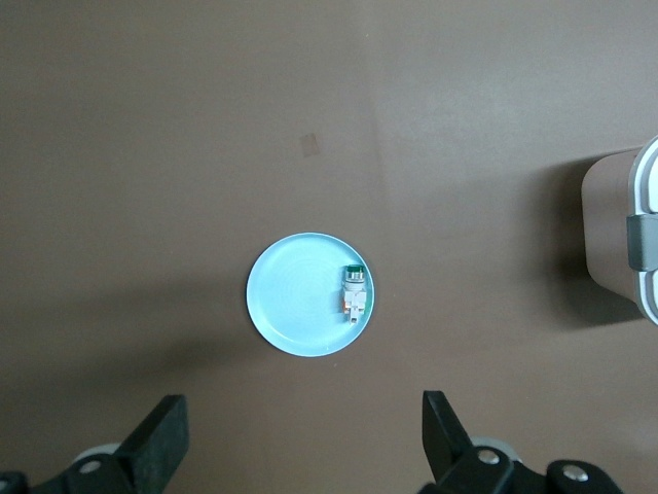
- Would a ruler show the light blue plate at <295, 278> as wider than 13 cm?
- yes
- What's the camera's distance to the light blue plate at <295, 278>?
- 58.6 cm
